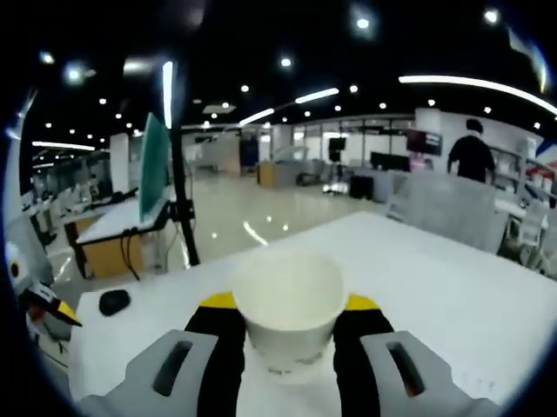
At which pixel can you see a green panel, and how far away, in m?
[154, 165], 0.399 m

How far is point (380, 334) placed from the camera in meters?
0.062

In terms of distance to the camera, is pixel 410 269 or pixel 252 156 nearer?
pixel 410 269

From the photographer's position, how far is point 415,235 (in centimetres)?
60.8

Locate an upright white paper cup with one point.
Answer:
[287, 304]

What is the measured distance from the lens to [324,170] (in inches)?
233.98

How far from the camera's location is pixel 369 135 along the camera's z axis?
5078 millimetres

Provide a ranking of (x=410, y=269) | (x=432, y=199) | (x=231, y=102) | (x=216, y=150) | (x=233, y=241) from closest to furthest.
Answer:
(x=410, y=269) < (x=432, y=199) < (x=233, y=241) < (x=231, y=102) < (x=216, y=150)

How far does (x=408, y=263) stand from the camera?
43.9cm

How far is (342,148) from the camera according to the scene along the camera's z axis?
419.7 centimetres

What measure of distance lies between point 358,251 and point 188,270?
19.50 inches

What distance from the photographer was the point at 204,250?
7.289ft

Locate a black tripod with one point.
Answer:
[179, 174]

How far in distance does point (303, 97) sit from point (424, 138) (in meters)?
3.224

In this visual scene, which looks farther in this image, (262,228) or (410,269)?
(262,228)

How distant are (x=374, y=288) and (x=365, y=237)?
283 millimetres

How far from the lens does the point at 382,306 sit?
1.015ft

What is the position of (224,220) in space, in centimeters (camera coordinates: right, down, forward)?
(-114.8, 15.6, 321.2)

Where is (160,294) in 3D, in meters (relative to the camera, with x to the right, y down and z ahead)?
(-0.294, 0.193, 0.321)

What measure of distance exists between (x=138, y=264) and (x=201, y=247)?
1023 mm
